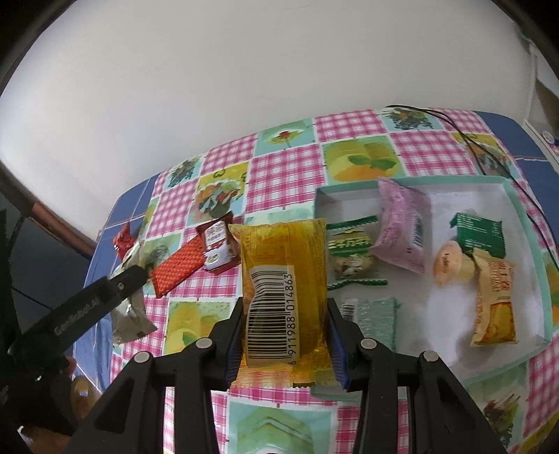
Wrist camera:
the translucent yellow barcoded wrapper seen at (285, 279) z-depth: 101 millimetres.
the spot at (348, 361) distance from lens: 67 millimetres.
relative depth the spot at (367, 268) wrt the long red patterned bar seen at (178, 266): -102 millimetres.
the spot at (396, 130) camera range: 292 millimetres.
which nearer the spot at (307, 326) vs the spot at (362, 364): The spot at (362, 364).
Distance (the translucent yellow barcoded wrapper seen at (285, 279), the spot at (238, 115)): 422 millimetres.
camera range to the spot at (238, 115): 389 millimetres.
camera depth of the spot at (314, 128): 353 millimetres.
